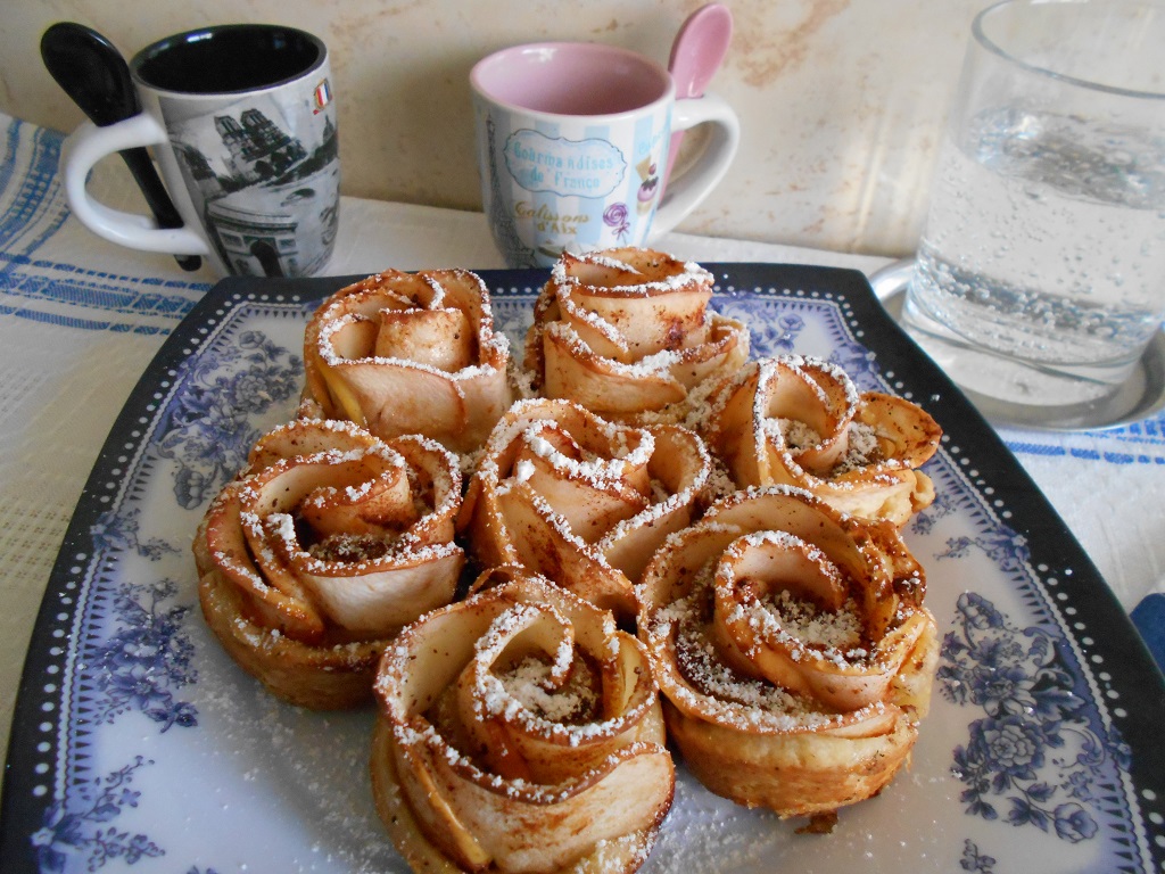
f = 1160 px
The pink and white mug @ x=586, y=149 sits 14.3 in from the camera.
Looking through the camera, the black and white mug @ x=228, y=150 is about 14.3 in away.
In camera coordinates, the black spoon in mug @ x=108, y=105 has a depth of 14.1 in.
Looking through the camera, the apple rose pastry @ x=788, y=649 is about 10.2 in away.
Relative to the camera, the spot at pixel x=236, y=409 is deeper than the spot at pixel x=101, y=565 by 1.9 in.
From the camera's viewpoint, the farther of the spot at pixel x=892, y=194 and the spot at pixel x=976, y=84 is the spot at pixel x=892, y=194.
